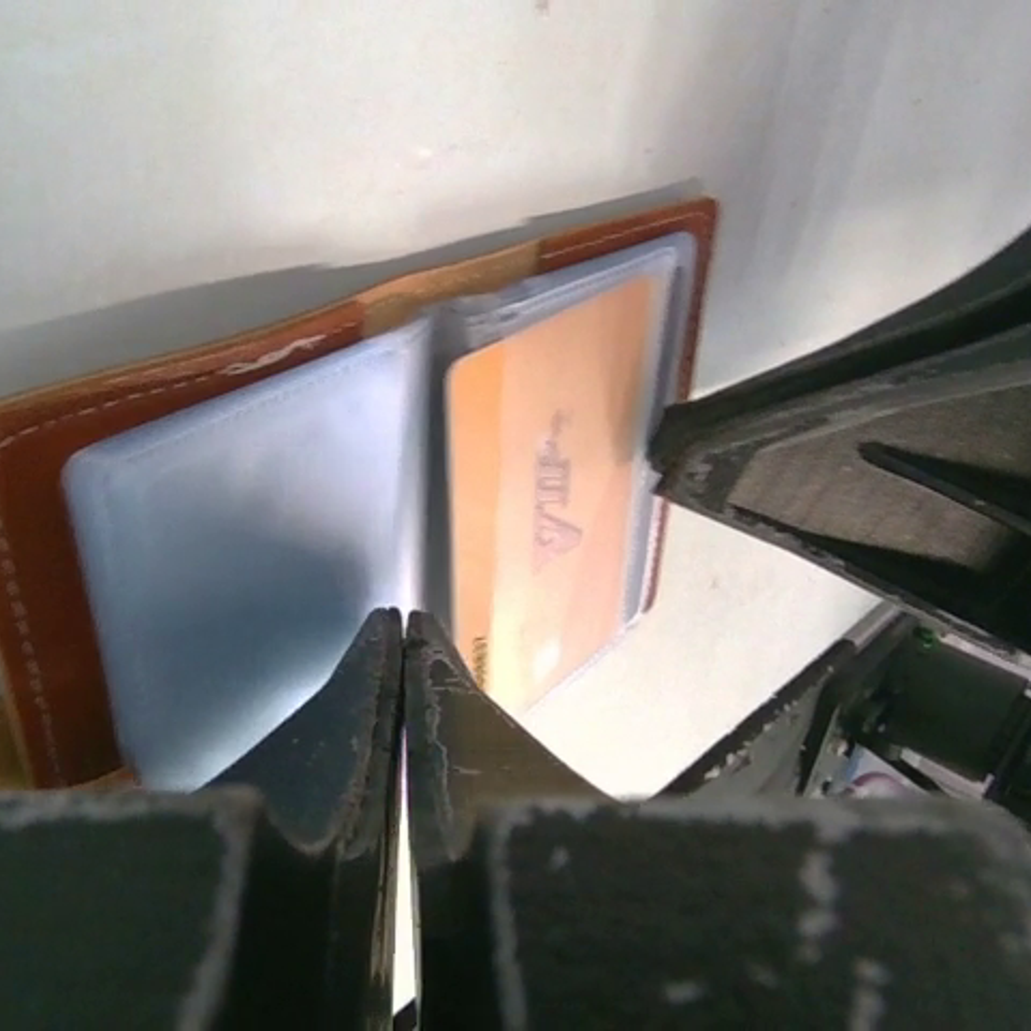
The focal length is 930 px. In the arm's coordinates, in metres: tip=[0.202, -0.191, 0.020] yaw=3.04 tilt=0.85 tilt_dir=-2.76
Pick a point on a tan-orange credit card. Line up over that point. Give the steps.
Tan-orange credit card: pixel (550, 391)
Where the gripper would land: (341, 592)
Gap right in the picture ≈ 0.041 m
Gap up in the picture ≈ 0.028 m
Picture right, in the arm's axes = (cos(yaw), sin(yaw)) = (cos(3.04), sin(3.04)) = (-0.995, 0.101)
Picture up, in the arm's axes = (-sin(yaw), cos(yaw)) = (-0.101, -0.995)
Move = gap right * picture right + gap up * picture up = 0.041 * (-0.995, 0.101) + 0.028 * (-0.101, -0.995) = (-0.044, -0.024) m
New position = tip + move = (0.202, -0.191) + (-0.044, -0.024) = (0.158, -0.215) m
Distance to move = sqrt((-0.044)^2 + (-0.024)^2) = 0.050 m
Lined up to begin with (within 0.02 m)? 0.050 >= 0.02, so no
